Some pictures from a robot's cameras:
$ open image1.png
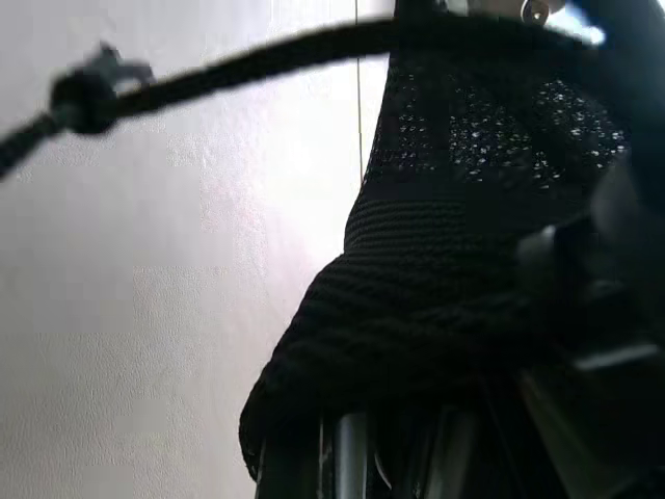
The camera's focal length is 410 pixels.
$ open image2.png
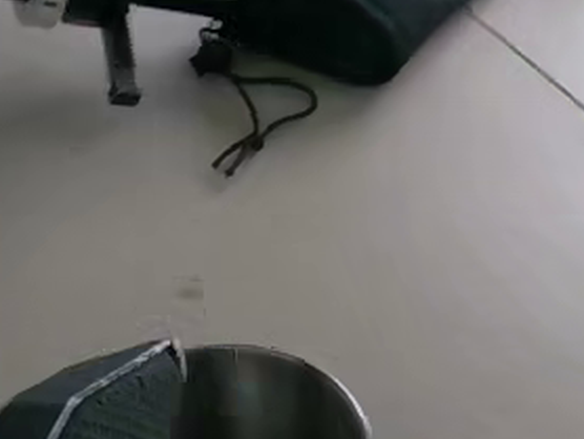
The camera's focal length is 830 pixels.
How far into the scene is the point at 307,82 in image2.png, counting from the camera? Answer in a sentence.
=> The camera's distance to the point at 307,82 in image2.png comes out to 42.2 cm.
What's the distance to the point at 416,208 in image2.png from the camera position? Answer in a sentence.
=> From where the picture was taken, the point at 416,208 in image2.png is about 35.0 cm away.
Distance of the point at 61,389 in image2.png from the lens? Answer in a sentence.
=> The distance between the lens and the point at 61,389 in image2.png is 7.9 cm.
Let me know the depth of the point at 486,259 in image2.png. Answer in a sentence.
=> In camera coordinates, the point at 486,259 in image2.png has a depth of 32.4 cm.
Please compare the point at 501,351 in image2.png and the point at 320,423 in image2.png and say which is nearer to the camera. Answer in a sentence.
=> The point at 501,351 in image2.png and the point at 320,423 in image2.png differ in depth, and the closer of them is the point at 320,423 in image2.png.
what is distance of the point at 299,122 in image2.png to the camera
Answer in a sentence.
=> The range from the camera to the point at 299,122 in image2.png is 39.4 cm.
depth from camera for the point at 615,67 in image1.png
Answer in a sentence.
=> Relative to the camera, the point at 615,67 in image1.png sits at a depth of 6.1 cm.
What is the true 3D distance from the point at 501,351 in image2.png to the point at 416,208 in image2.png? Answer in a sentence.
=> The distance from the point at 501,351 in image2.png to the point at 416,208 in image2.png is 8.5 cm.
